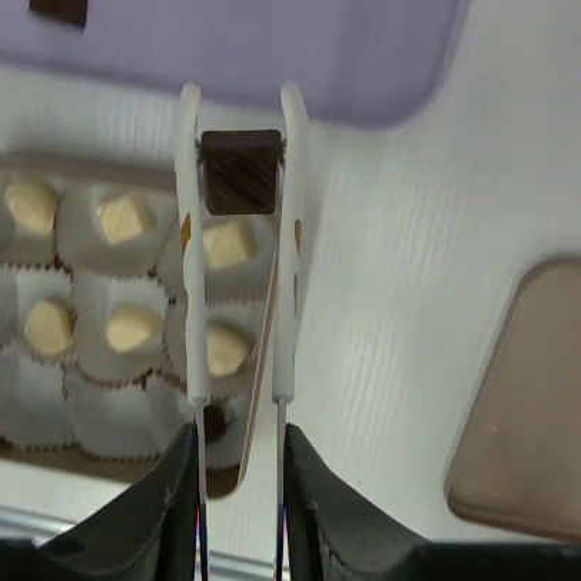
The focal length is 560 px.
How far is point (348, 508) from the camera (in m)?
0.086
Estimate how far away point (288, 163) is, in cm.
17.0
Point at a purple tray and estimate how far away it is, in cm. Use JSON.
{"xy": [365, 60], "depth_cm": 28.8}
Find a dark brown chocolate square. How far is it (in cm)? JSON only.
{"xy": [241, 160], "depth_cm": 16.4}
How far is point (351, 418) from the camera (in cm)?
37.7
